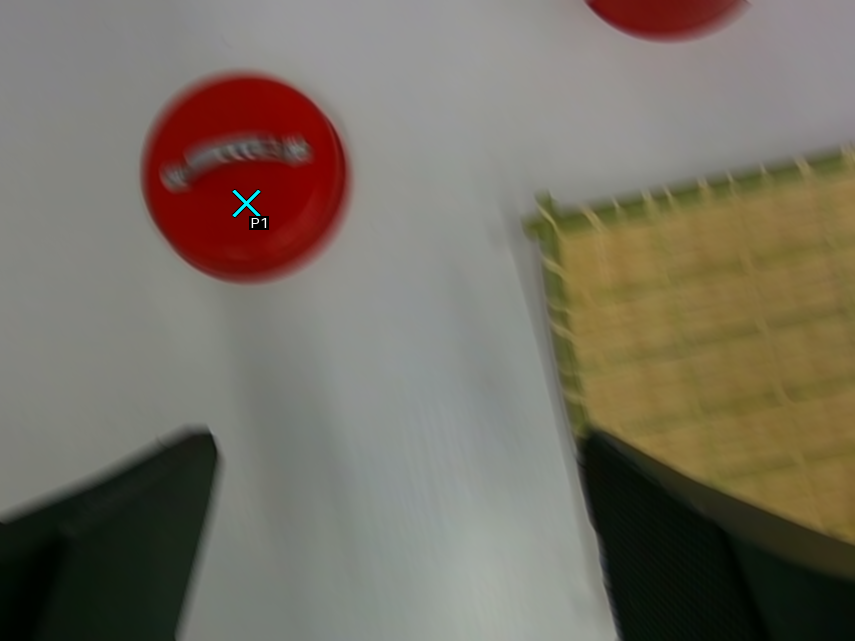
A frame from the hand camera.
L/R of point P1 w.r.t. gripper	left
